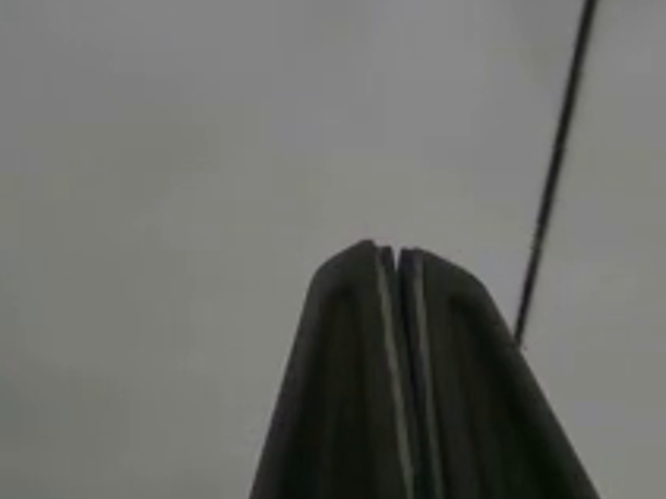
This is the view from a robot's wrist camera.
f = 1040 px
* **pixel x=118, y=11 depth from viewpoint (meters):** 0.339
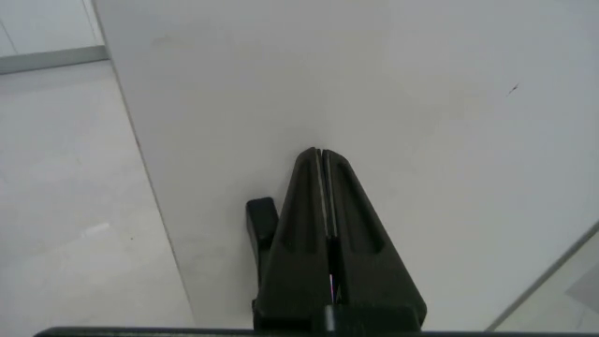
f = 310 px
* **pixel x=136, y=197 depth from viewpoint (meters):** 1.056
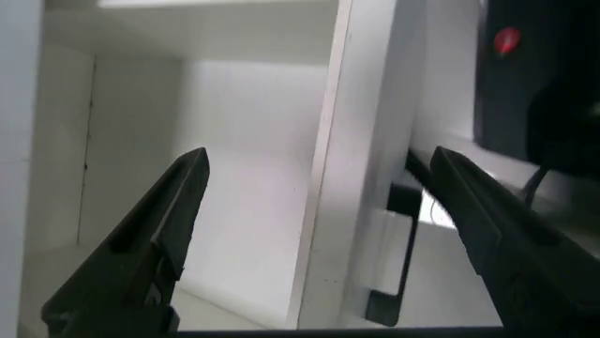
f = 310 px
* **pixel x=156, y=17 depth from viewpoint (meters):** 0.232
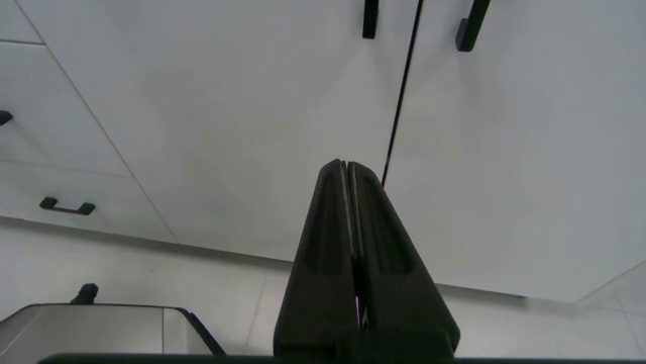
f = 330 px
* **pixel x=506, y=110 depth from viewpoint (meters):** 0.314
